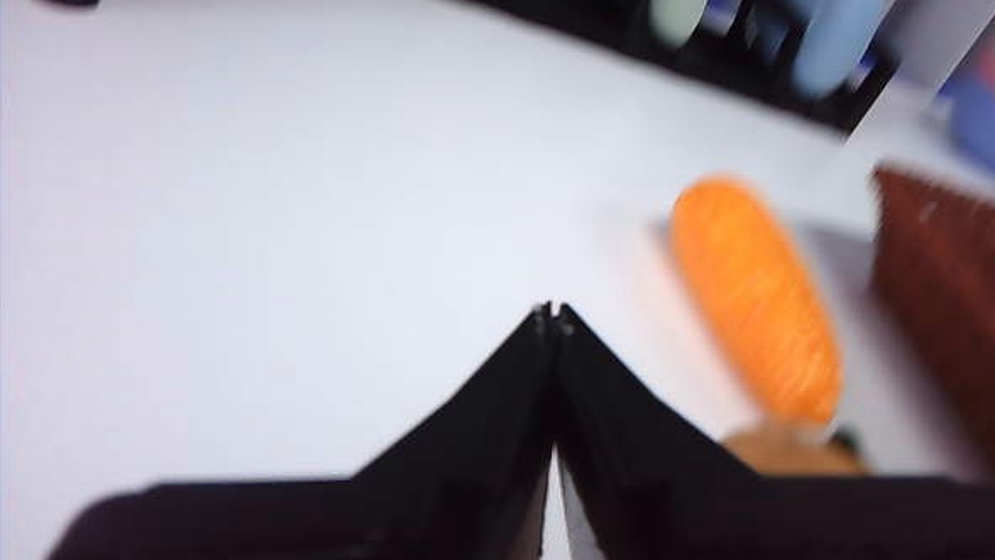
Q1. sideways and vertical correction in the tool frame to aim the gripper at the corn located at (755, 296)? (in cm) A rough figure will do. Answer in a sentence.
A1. Shift 9 centimetres to the right and 9 centimetres down.

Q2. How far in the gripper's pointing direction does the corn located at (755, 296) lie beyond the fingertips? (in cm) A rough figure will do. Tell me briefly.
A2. 18 centimetres from the fingertips.

